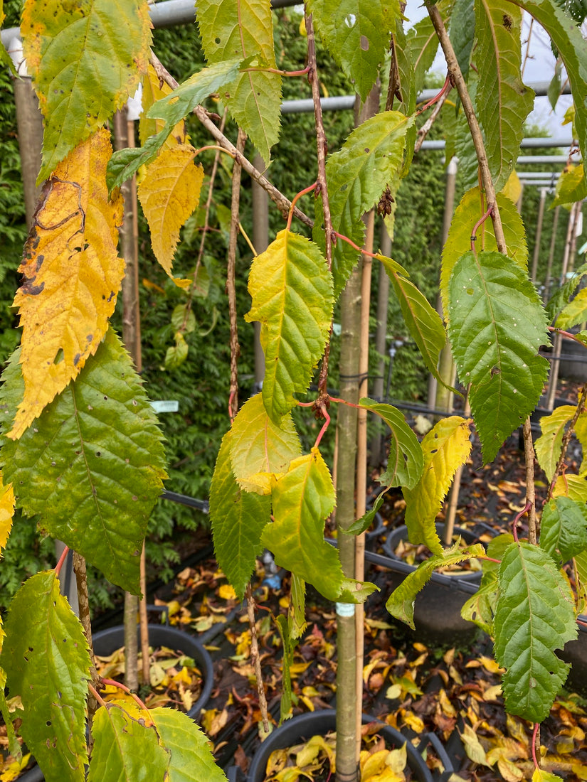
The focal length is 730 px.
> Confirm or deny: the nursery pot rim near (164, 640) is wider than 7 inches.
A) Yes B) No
A
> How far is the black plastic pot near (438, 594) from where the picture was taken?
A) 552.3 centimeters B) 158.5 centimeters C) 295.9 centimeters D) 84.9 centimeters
B
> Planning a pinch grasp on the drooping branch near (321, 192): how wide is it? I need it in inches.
0.2 inches.
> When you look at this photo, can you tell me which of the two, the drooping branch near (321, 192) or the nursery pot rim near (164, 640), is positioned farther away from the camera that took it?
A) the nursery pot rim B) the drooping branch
A
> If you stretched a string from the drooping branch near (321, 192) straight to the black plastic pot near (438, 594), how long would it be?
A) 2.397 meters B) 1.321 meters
B
